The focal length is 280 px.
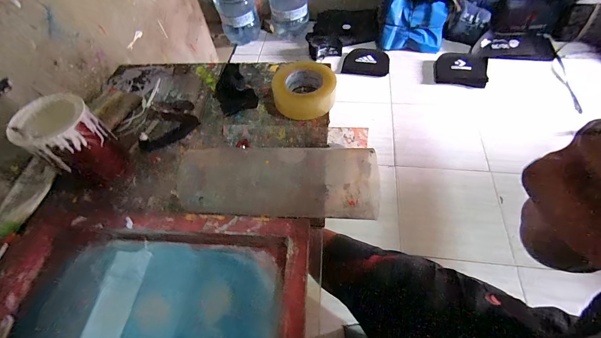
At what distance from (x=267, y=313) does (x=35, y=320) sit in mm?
344

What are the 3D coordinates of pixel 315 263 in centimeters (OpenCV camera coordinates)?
(3.1, 18.8, 55.6)

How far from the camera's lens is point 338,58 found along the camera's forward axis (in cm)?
163.1

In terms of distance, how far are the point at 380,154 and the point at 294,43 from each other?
0.948 meters

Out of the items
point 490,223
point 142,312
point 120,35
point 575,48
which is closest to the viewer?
point 142,312

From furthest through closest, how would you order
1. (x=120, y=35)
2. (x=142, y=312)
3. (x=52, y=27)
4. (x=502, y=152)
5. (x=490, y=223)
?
(x=502, y=152), (x=490, y=223), (x=120, y=35), (x=52, y=27), (x=142, y=312)

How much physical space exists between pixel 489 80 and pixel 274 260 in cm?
158.1

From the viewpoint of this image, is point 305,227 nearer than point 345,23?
Yes

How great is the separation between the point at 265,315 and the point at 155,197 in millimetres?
286

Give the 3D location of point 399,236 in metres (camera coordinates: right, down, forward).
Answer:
(0.390, 0.265, 1.105)

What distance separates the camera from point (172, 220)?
0.431 metres

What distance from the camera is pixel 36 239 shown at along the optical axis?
0.454 metres

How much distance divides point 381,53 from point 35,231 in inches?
64.82

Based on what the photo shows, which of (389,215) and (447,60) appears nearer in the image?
(389,215)

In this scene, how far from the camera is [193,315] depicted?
15.59 inches

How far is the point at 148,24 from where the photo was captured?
2.747 ft

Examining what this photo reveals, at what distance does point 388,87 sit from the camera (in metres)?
1.499

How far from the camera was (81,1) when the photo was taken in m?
0.630

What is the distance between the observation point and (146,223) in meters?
0.435

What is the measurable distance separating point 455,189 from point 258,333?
1.091 meters

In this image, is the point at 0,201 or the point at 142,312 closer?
the point at 142,312

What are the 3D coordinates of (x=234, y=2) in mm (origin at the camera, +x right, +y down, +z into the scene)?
(-382, -966, 1622)

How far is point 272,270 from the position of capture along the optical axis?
0.418m
